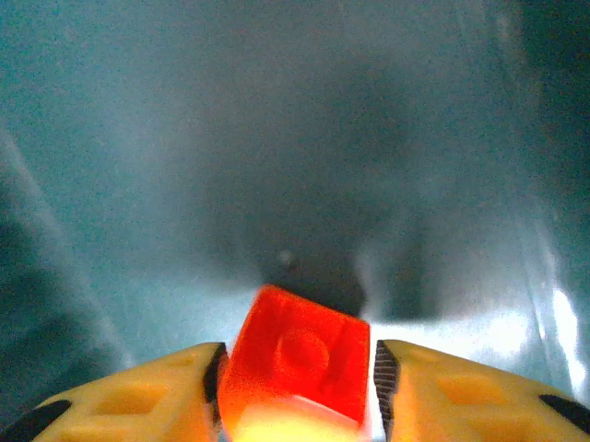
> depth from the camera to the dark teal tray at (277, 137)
Depth: 0.09 m.
